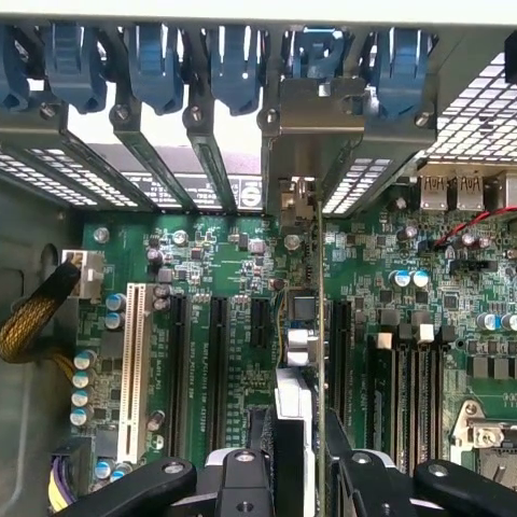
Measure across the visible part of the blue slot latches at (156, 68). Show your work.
True size ≈ 1.2 cm
Endpoints: (129, 72), (178, 66)
Size in pixels = √((178 - 129)² + (72 - 66)²) = 49 px
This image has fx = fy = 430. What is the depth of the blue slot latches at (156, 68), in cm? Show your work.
Distance from the camera = focal length · true size / size in pixels = 430 · 1.2 / 49 = 10.5 cm
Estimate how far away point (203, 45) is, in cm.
10.7
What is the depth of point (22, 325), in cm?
15.1
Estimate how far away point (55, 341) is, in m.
0.202
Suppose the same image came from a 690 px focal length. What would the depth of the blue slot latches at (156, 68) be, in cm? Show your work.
Distance from the camera = focal length · true size / size in pixels = 690 · 1.2 / 49 = 16.9 cm
